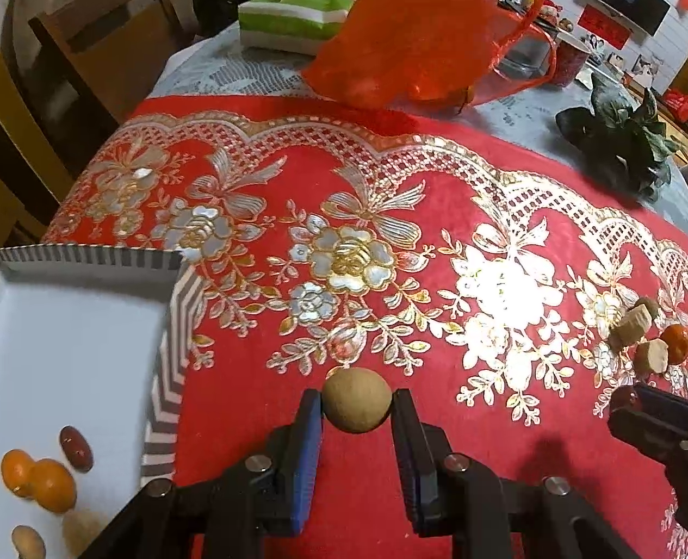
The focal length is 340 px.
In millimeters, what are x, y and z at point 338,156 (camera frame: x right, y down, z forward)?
(-5, -96, 250)

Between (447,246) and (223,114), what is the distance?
0.234 meters

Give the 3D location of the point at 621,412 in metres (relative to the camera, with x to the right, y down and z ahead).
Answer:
(0.137, 0.062, 0.112)

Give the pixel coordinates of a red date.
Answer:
[76, 448]

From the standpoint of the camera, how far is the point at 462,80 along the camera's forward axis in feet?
0.722

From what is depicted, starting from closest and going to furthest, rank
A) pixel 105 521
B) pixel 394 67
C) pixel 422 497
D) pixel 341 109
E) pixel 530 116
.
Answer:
pixel 422 497, pixel 105 521, pixel 394 67, pixel 341 109, pixel 530 116

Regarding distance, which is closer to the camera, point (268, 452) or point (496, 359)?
point (268, 452)

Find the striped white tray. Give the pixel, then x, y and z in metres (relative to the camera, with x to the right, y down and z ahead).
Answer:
[164, 382], at (-0.088, 0.048, 0.140)

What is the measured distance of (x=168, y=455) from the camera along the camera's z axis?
13.8cm

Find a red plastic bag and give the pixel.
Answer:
(425,27)

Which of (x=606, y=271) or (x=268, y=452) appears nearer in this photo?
(x=268, y=452)

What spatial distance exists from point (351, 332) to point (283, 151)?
156mm

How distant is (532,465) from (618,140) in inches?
14.72

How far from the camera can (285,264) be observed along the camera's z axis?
0.204 metres

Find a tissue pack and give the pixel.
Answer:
(295, 17)

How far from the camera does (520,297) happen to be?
8.01 inches

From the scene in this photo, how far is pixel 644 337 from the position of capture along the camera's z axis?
195 mm

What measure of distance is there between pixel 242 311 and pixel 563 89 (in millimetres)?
563

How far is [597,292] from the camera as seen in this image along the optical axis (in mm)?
211

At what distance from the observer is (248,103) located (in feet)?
0.931

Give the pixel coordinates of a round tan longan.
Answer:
(357, 400)

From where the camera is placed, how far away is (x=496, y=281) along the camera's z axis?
0.208m
